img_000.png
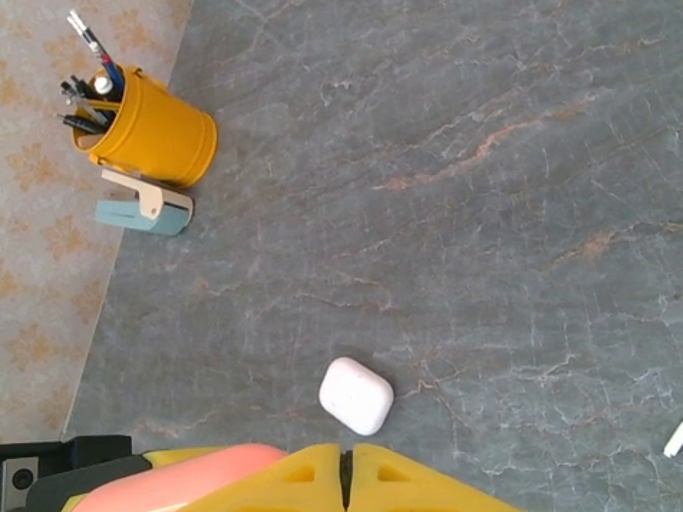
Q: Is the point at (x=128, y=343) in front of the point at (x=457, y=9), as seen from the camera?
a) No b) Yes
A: a)
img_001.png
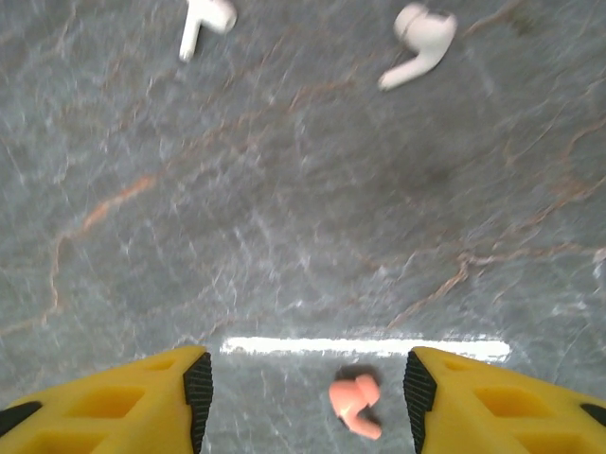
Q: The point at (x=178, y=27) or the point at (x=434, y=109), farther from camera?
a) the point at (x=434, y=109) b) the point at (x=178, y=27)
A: b)
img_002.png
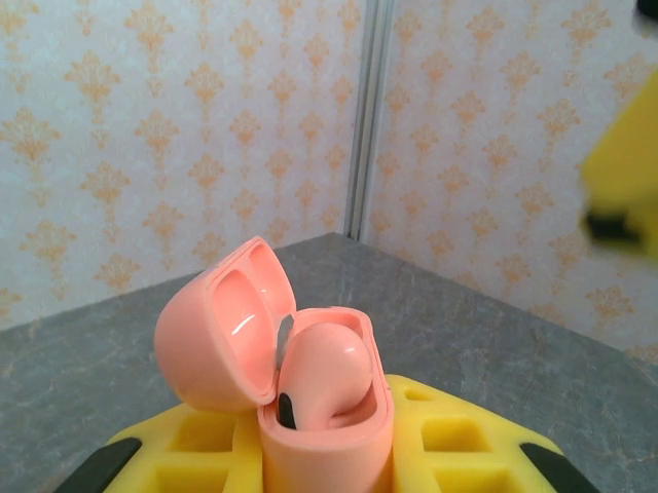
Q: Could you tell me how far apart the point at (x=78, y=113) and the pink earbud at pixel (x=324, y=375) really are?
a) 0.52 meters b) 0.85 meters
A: a)
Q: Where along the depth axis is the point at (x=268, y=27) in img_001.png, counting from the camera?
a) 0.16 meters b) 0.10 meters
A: a)
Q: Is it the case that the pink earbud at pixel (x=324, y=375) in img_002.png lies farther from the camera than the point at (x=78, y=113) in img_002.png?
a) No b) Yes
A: a)
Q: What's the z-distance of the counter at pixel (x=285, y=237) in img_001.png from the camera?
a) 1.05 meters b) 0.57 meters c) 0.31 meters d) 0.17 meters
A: d)
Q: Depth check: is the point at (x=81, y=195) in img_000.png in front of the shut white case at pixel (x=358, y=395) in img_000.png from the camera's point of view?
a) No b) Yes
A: a)
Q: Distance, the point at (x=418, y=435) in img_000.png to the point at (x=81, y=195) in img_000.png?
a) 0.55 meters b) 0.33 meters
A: a)
